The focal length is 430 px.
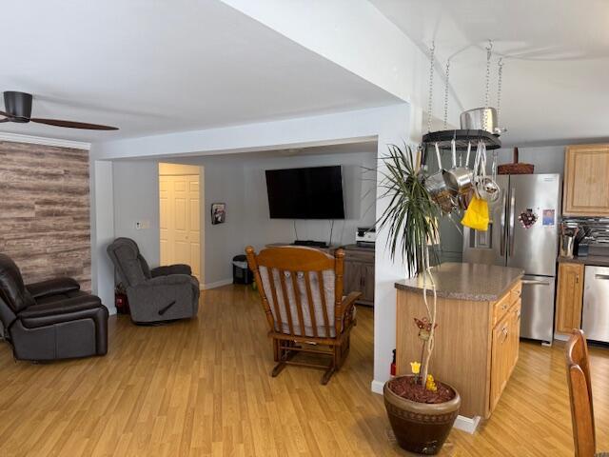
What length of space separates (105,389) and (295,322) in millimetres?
1557

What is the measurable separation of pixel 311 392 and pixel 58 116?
9.94ft

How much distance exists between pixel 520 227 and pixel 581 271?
737mm

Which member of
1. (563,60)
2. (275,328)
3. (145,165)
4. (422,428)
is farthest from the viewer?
(145,165)

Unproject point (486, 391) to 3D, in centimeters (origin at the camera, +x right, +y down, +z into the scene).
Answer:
(114, 102, 267)

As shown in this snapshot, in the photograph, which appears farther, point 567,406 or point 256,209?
point 256,209

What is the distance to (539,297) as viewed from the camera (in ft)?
14.4

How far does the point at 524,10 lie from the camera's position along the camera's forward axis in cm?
215

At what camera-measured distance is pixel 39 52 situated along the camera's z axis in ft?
6.73

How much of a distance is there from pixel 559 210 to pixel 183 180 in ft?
17.5

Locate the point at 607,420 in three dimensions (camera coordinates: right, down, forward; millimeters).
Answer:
(2056, 1301, 2889)

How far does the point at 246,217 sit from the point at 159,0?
20.5 feet

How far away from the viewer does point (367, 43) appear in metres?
2.32

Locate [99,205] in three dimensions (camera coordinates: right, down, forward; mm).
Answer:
(-2532, -288, 5258)

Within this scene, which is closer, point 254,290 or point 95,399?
point 95,399

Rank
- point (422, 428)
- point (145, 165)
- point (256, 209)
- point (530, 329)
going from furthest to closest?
point (256, 209) > point (145, 165) > point (530, 329) > point (422, 428)

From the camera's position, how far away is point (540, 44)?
2557 millimetres

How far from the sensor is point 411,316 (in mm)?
2902

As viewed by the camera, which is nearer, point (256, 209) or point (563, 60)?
point (563, 60)

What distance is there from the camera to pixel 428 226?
2.54 meters

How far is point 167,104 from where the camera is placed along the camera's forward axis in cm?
308

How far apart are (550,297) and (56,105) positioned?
15.6ft

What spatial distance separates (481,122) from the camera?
274 centimetres
